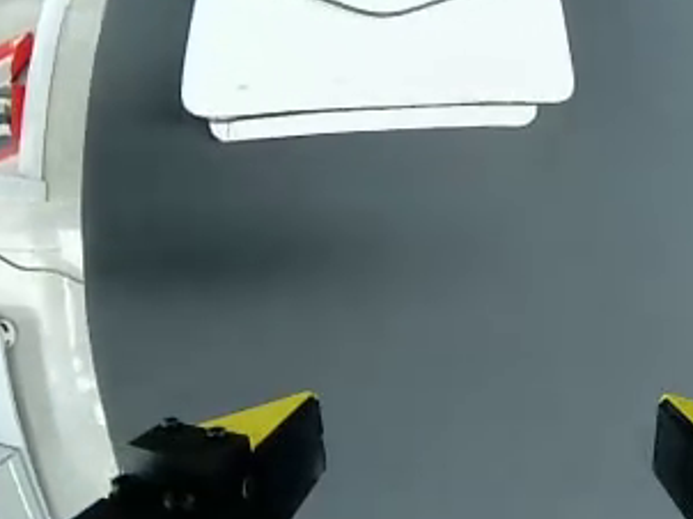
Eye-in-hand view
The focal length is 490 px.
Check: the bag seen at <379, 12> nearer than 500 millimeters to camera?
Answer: yes
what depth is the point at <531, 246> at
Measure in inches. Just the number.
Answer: 11.2
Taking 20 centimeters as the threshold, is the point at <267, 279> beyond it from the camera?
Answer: yes
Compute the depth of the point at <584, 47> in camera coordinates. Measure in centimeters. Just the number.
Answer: 27.5
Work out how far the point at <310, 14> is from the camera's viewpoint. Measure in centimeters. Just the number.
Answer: 21.6
